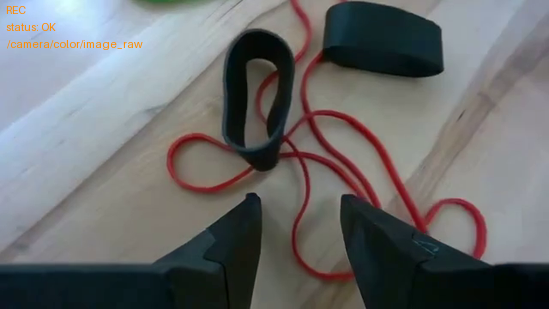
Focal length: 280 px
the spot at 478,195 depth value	12.1 centimeters.
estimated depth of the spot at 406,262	6.2 centimeters.
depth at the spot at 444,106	12.9 centimeters.
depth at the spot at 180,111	11.8 centimeters.
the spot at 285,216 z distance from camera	11.1 centimeters.
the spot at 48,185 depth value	10.6 centimeters.
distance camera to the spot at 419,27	11.8 centimeters.
